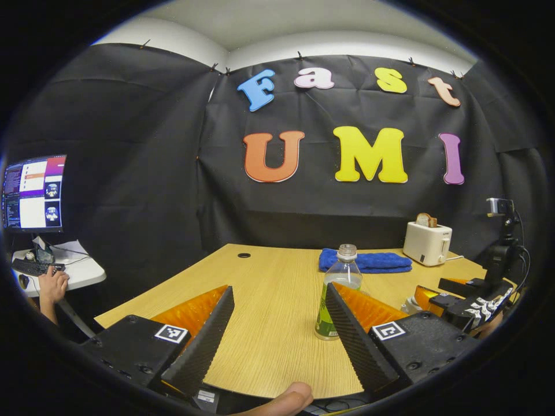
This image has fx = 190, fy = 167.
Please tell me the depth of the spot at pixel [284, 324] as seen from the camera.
29.1 centimeters
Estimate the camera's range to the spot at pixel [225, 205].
85.7 centimeters
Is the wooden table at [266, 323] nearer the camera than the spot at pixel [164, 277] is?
Yep
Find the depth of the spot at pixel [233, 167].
84.7 centimeters
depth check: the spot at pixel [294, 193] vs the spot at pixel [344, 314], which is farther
The spot at pixel [294, 193]
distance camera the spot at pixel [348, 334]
8.0 centimeters
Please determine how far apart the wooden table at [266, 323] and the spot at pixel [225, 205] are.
66.5 centimeters
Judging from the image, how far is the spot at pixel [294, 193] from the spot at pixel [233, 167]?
32.8 centimeters
